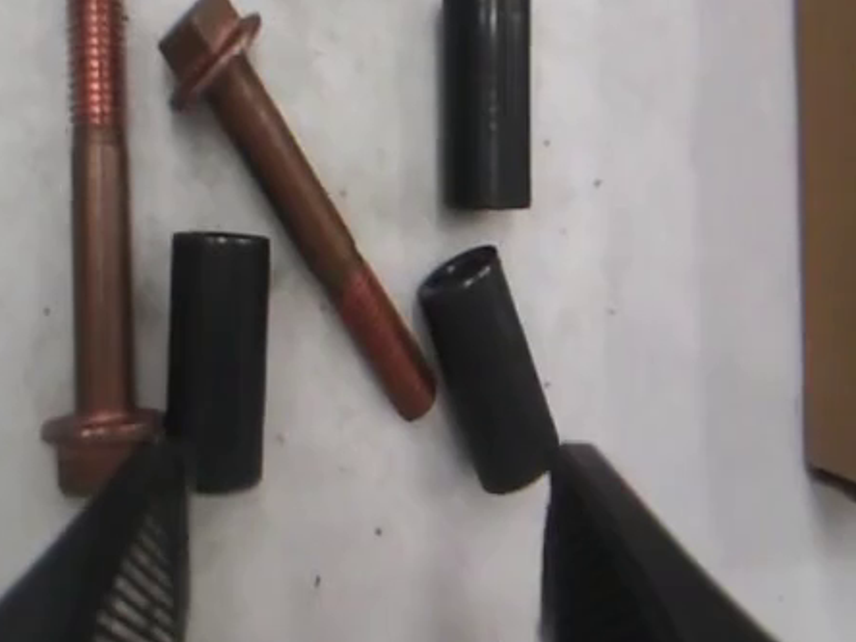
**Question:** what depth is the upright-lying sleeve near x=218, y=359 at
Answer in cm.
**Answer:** about 15.4 cm

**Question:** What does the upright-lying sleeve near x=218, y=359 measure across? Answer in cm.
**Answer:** about 1.5 cm

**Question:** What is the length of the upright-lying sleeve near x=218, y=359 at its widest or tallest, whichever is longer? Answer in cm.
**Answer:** about 4.2 cm

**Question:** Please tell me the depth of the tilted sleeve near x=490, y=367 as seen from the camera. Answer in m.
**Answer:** about 0.167 m

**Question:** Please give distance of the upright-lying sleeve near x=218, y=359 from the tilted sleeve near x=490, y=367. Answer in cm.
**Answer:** about 4.7 cm

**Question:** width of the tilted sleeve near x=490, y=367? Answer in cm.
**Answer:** about 1.6 cm

